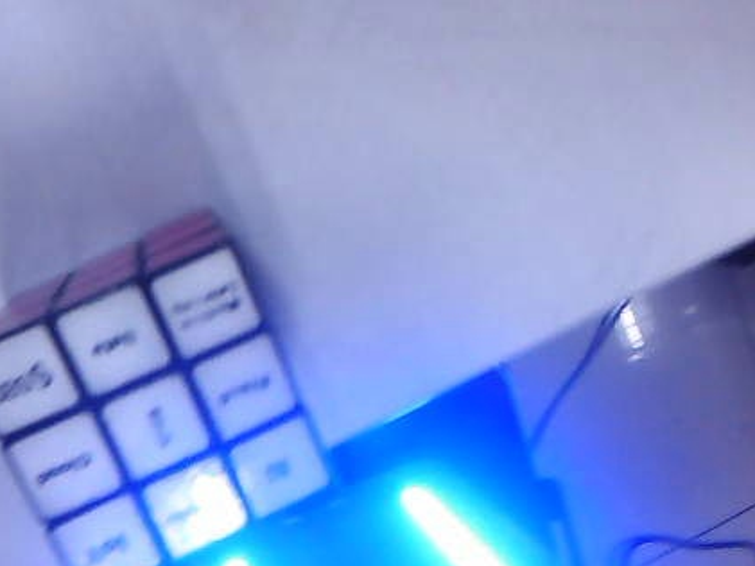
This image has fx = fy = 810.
need width of the cube near (x=67, y=468) -> 0.7 inches
depth from camera for the cube near (x=67, y=468) -> 6.4 inches
